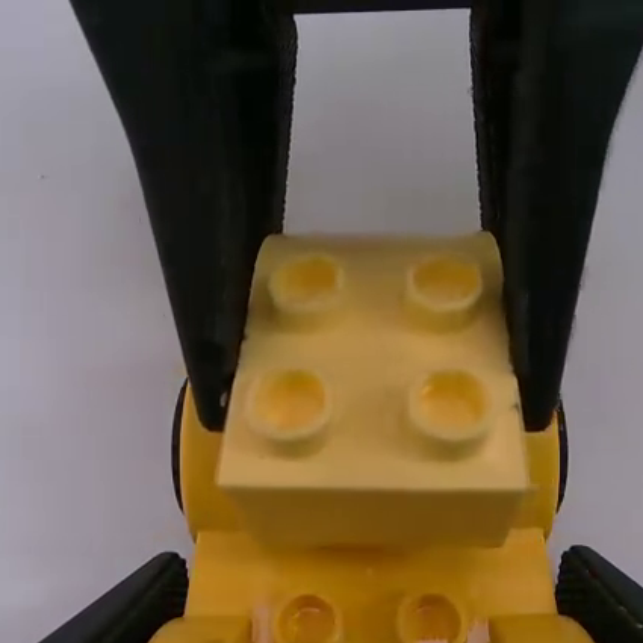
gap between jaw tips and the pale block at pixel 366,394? approximately 3.9 centimetres
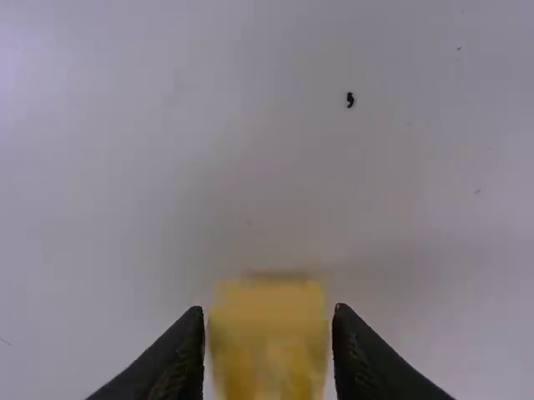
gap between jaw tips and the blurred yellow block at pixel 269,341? approximately 1.5 centimetres
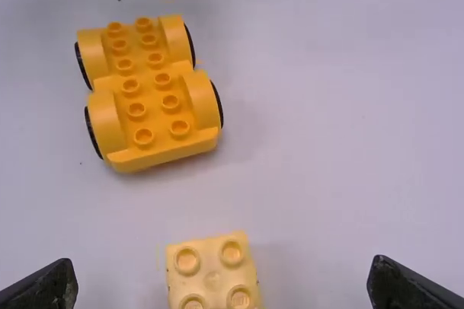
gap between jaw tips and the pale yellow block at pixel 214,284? approximately 0.9 centimetres
